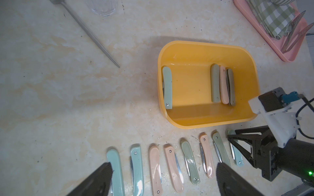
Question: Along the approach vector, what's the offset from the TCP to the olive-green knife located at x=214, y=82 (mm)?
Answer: Roughly 215mm

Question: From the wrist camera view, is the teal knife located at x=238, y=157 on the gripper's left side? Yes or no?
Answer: No

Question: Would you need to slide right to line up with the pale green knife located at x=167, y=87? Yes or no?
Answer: Yes

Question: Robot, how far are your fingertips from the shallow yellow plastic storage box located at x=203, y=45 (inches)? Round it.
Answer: Roughly 9in

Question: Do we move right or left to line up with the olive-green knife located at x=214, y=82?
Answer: Right

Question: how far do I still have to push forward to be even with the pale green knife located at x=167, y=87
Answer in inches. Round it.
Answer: Roughly 7in

